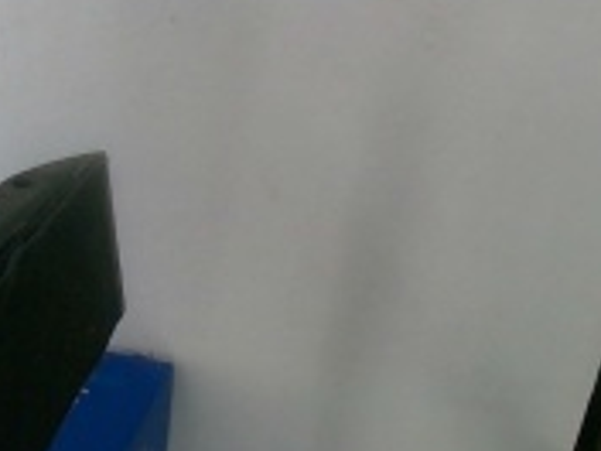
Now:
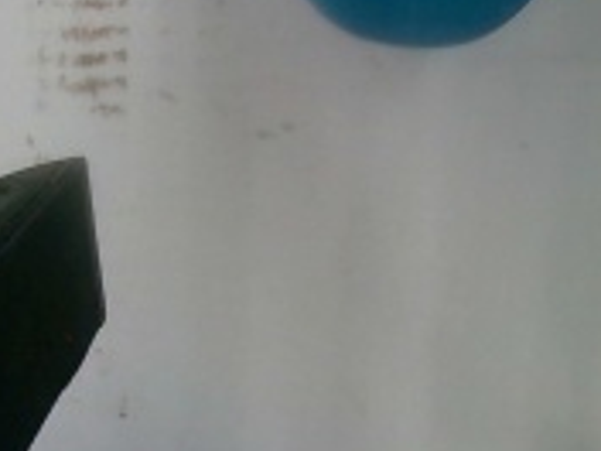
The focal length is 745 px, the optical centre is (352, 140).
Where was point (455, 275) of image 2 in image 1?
[433, 16]
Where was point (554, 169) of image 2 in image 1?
out of view
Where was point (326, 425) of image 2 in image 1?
[218, 210]
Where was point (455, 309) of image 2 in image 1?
[425, 67]
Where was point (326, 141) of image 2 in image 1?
out of view
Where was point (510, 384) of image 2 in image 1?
[483, 186]
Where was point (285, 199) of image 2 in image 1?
out of view
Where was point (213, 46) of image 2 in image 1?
out of view
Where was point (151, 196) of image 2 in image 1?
out of view
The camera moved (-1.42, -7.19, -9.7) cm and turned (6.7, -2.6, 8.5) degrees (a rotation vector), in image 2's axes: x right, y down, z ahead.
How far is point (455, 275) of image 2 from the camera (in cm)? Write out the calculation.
Match in image 1: (433, 16)
Lens distortion: small
With the camera's turn undone = (433, 16) rotated by (-6.7, 2.6, -8.5) degrees = (453, 91)
Disparity in y = 91 - 275 = -184 px
Pixels from centre = 91 - 140 = -49 px
Depth = (focal length * move down - pixels from centre * move ahead) / disparity = (745 * (-7.19) - (-49) * (-9.7)) / (-184) = (-5356.55 - 475.3) / (-184) = -5831.85 / (-184) = 31.7 cm
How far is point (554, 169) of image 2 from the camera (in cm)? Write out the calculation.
Match in image 1: out of view, so can't triangulate
Depth by eye: about 30.8 cm
